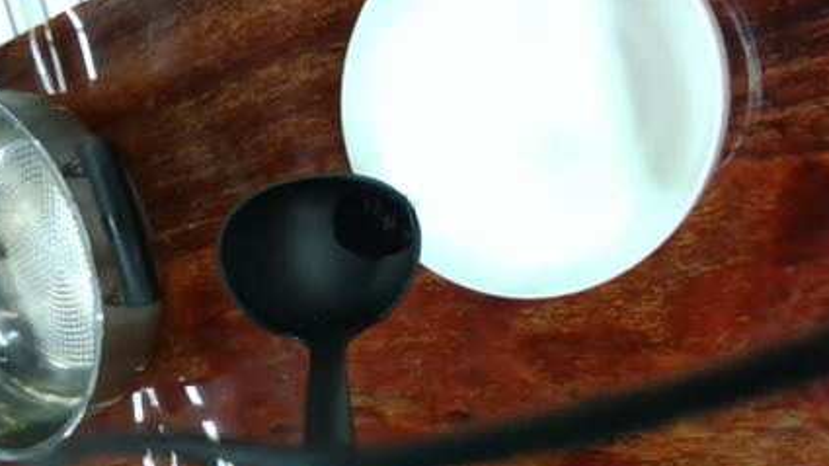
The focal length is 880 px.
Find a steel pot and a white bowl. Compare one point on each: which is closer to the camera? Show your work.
Steel pot: pixel (2, 268), depth ≈ 75.2 cm
White bowl: pixel (535, 77), depth ≈ 47.4 cm
Compare the depths: 47.4 < 75.2
Closer: white bowl
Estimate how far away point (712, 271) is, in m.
0.459
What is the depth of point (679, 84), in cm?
41.6
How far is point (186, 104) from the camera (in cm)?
62.4
